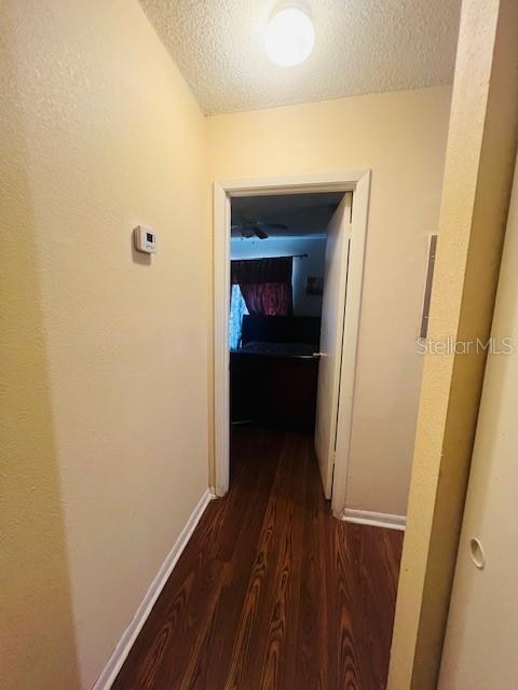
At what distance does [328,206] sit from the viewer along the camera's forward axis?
2857 millimetres

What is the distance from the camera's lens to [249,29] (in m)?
1.06

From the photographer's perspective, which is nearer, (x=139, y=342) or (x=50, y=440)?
(x=50, y=440)

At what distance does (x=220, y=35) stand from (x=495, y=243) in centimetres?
133

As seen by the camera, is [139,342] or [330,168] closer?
[139,342]

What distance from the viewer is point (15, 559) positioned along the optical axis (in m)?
0.65

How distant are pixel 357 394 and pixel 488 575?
1122mm

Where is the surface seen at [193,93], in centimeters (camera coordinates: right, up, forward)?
(-34, 130, 140)

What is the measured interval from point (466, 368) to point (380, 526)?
5.23 feet

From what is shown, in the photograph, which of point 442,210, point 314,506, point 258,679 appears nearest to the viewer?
point 442,210

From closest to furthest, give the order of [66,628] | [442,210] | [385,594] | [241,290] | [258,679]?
[442,210] < [66,628] < [258,679] < [385,594] < [241,290]

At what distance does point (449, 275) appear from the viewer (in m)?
0.60

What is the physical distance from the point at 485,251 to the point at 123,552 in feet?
4.84

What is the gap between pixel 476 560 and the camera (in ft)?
1.89

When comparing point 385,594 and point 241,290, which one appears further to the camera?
point 241,290

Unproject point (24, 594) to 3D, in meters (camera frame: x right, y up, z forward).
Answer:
(-0.58, -0.61, 0.67)

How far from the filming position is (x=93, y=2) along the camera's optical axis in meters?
0.80

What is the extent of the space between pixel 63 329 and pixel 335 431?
154 cm

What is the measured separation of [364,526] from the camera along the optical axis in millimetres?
1705

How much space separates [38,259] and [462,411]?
1.05 metres

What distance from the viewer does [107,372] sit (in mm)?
918

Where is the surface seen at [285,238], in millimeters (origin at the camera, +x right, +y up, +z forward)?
(425, 1710, 4391)

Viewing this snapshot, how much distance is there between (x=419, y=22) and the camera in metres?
1.03
